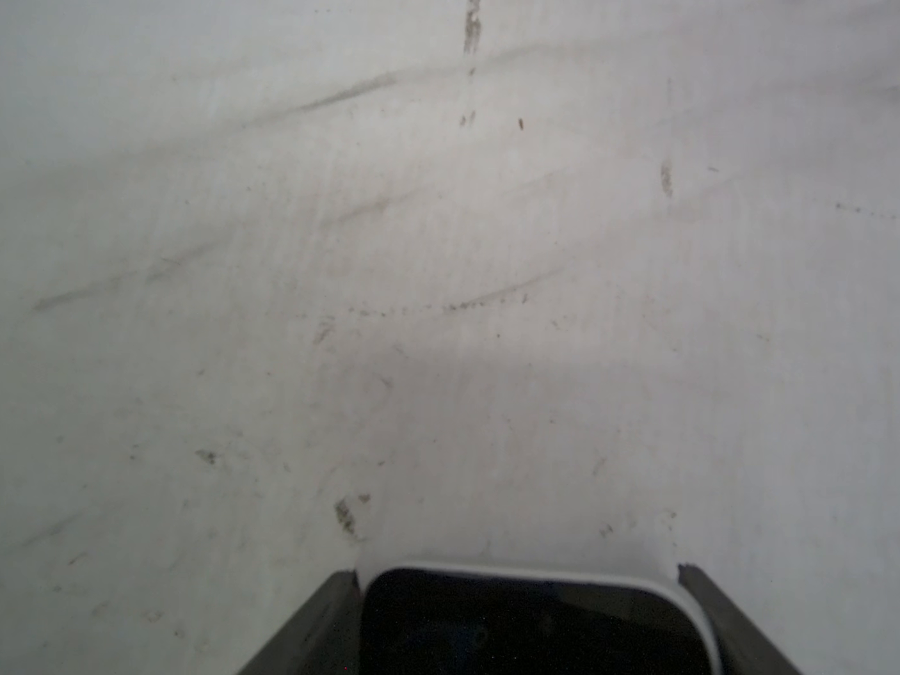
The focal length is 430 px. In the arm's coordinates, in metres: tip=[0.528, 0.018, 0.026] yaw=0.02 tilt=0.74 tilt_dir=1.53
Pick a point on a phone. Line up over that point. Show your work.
Phone: at (536, 659)
Spot straight below the gripper: (513, 594)
Gap right in the image: about 0.004 m
Gap up in the image: about -0.010 m
Image right, in the arm's axes = (cos(yaw), sin(yaw)) = (cos(0.02), sin(0.02)) = (1.000, 0.020)
Image up, in the arm's axes = (-sin(yaw), cos(yaw)) = (-0.020, 1.000)
Move = gap right * image right + gap up * image up = 0.004 * (1.000, 0.020) + (-0.010) * (-0.020, 1.000) = (0.004, -0.010) m
Goal = tip + move = (0.528, 0.018) + (0.004, -0.010) = (0.532, 0.008) m
Length of the move = sqrt(0.004^2 + (-0.010)^2) = 0.011 m
Lined up already (within 0.02 m)? 0.011 < 0.02, so yes
